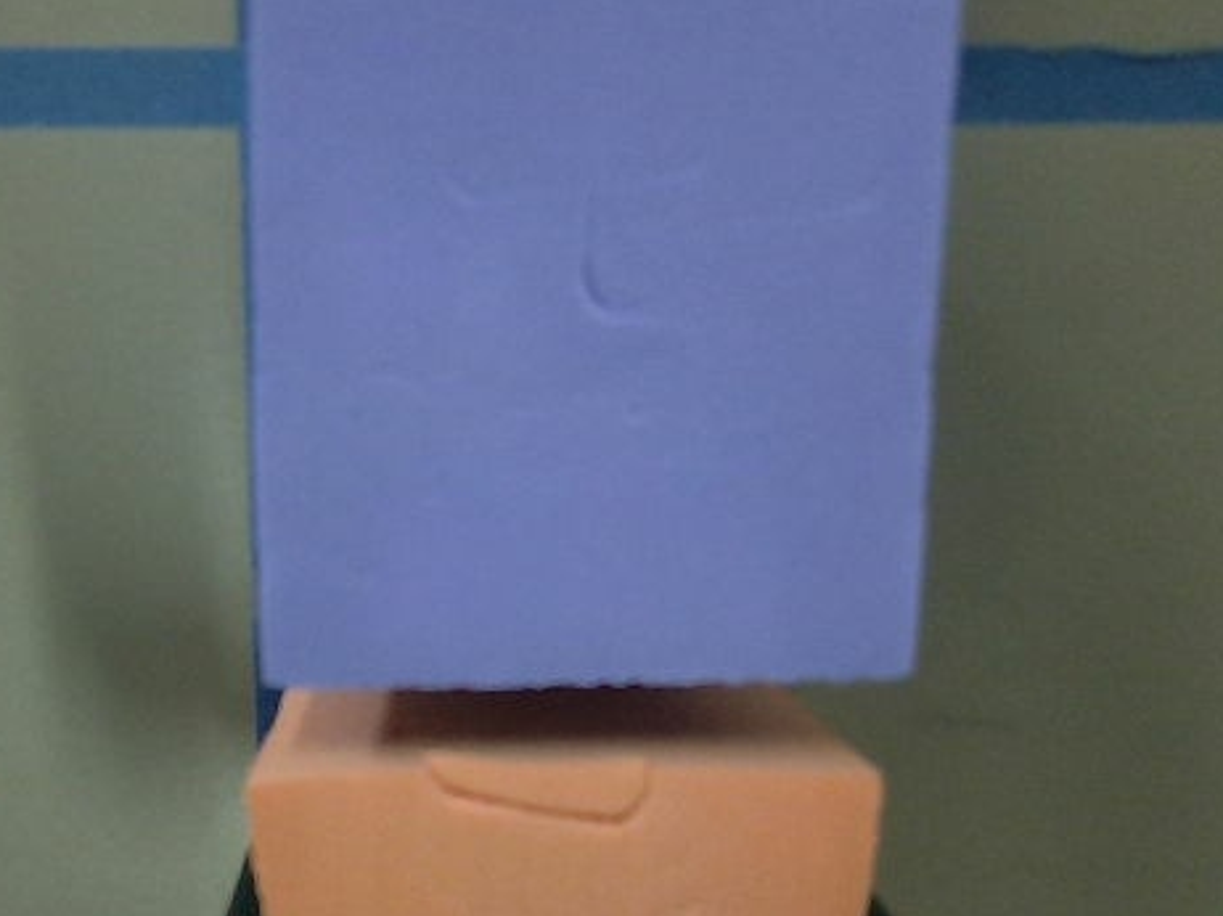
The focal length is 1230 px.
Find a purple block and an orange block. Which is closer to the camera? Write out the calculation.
Purple block: pixel (599, 226), depth ~ 9.7 cm
Orange block: pixel (565, 914), depth ~ 11.8 cm
Depths: 9.7 < 11.8
Answer: purple block
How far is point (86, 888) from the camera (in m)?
0.17
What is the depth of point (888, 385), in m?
0.10
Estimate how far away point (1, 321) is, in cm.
16.5
